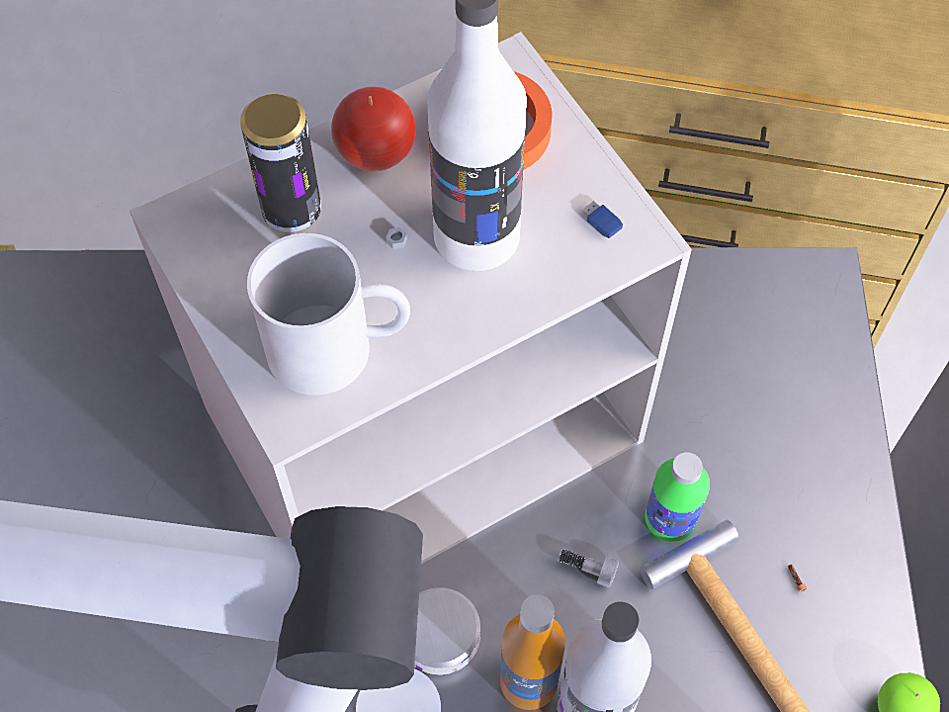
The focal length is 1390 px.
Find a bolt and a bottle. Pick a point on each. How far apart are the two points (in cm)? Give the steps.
Bolt: at (592, 566), depth ≈ 147.3 cm
Bottle: at (677, 497), depth ≈ 142.0 cm
Difference in the image plane ≈ 11.3 cm
Depth difference = 147.3 − 142.0 = 5.3 cm
Distance = √(difference in the image plane² + depth difference²) = √(11.3² + 5.3²) = 12.5 cm
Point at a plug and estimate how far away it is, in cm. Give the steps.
Position in the image: (602, 220)
Edges: (587, 205), (616, 232)
Span in the image = √((616 − 587)² + (232 − 205)²) = 40 px
Actual span ≈ 3.7 cm
Depth = focal length × actual span / span in the image = 1390 × 3.7 / 40 = 128.6 cm
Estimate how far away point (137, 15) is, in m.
3.082
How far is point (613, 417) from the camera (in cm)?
157.2
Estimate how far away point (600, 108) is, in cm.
215.9
